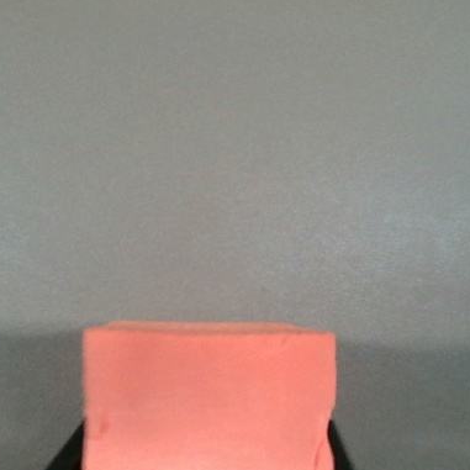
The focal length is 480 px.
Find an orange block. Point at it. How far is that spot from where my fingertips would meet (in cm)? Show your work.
Where the fingertips would meet: pixel (210, 457), depth ≈ 16.4 cm
Orange block: pixel (207, 459), depth ≈ 11.5 cm
Forward = object depth - fingertip depth = 11.5 - 16.4 = -4.9 cm
Right of the fingertips ≈ 0.2 cm
Down from the fingertips ≈ -1.8 cm
Distance = √(forward² + right² + down²) = √((-4.9)² + 0.2² + (-1.8)²) = 5.2 cm
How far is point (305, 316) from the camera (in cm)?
17.3
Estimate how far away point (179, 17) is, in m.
0.176
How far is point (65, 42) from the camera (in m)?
0.169
